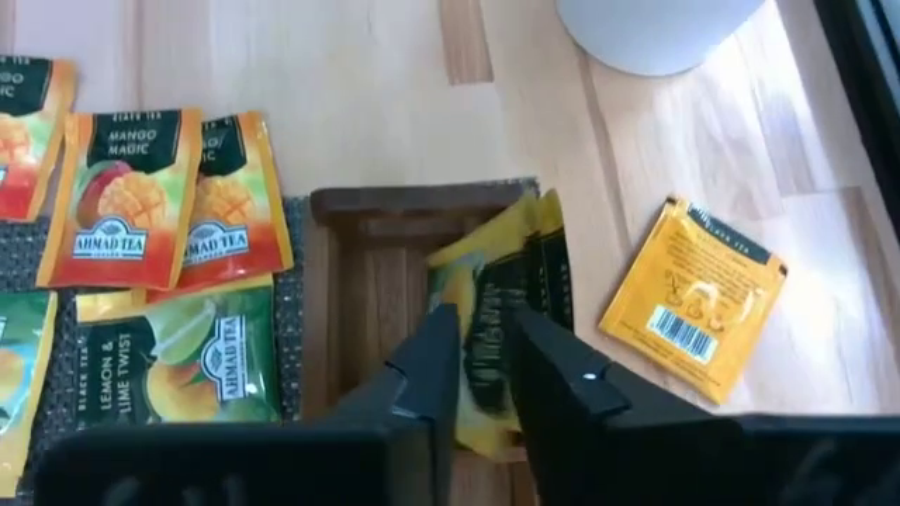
[request] By how much, and which way, is the brown wooden tray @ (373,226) off to the side of the gripper, in centimetres? No need to be exact.
[reply] 4 centimetres to the left or so.
[request] by how far is the white plant pot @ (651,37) above or below the gripper axis in the wrist cam image
Answer in centimetres. No need to be exact.
[reply] Roughly 7 centimetres up.
[request] How much more must the gripper move forward for its fingers to be level with the yellow tea sachet @ (689,309), in centimetres? No need to be exact.
[reply] 8 centimetres more.
[request] What's the forward offset of the white plant pot from the fingertips along the tool axis, in centimetres? No need to be exact.
[reply] That'd be 13 centimetres.
[request] what's the side-to-side gap from the fingers to the white plant pot
Answer in centimetres. No need to be exact.
[reply] Should be 8 centimetres to the right.
[request] Does the yellow tea sachet @ (689,309) lie left or right of the jaws?
[reply] Right, no doubt.
[request] depth of the brown wooden tray
Answer in centimetres. No need to be exact.
[reply] Somewhere near 20 centimetres.
